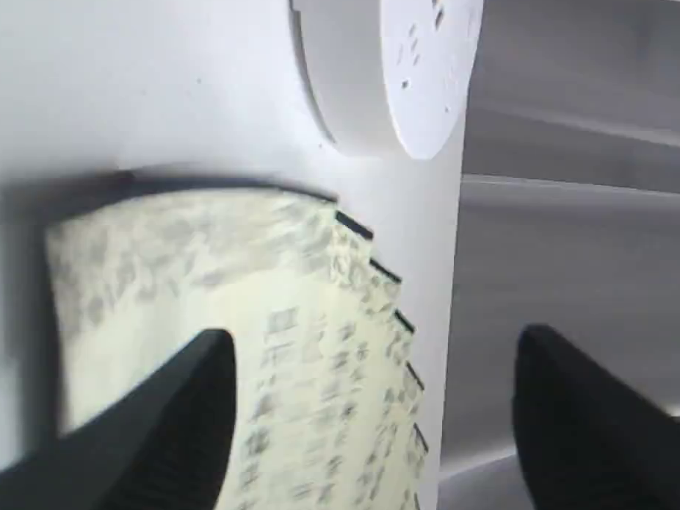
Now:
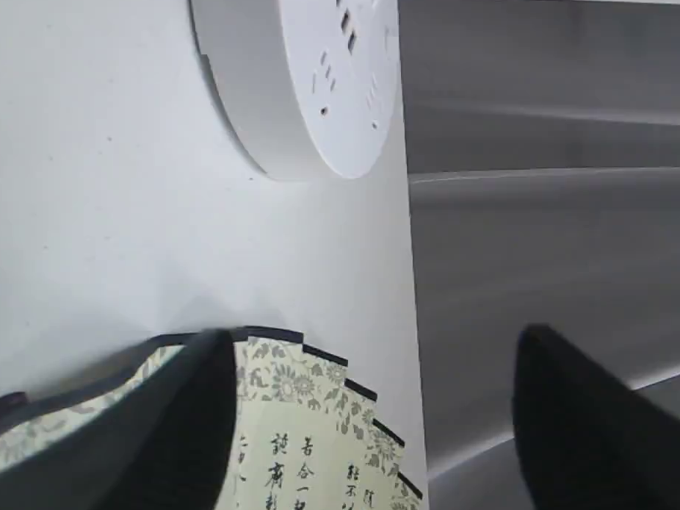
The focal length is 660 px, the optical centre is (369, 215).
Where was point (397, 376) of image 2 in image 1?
[428, 370]
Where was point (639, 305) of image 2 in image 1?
[674, 336]
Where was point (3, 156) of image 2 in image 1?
[99, 78]
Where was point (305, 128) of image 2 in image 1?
[385, 99]
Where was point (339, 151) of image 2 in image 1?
[413, 129]
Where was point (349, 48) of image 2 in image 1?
[436, 25]
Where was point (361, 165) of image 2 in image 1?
[430, 147]
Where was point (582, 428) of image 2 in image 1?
on the gripper
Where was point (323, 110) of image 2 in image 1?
[404, 83]
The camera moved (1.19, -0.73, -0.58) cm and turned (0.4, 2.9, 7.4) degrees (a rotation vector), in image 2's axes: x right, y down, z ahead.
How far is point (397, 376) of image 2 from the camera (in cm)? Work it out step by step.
Same point in image 1: (428, 370)
Lens distortion: small
Without the rotation = (428, 370) rotated by (-0.4, -2.9, -7.4) degrees = (414, 368)
Disparity in x = 414 - 397 = 17 px
Pixels from centre = 414 - 369 = 45 px
Depth = (focal length * move right - pixels from centre * move ahead) / disparity = (660 * 1.19 - 45 * (-0.58)) / 17 = (785.4 - (-26.1)) / 17 = 811.5 / 17 = 47.7 cm
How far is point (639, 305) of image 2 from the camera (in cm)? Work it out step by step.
Same point in image 1: (674, 336)
Lens distortion: small
Without the rotation = (674, 336) rotated by (-0.4, -2.9, -7.4) degrees = (648, 301)
Disparity in x = 648 - 639 = 9 px, too small to triangulate
Depth by eye ~ 120.5 cm
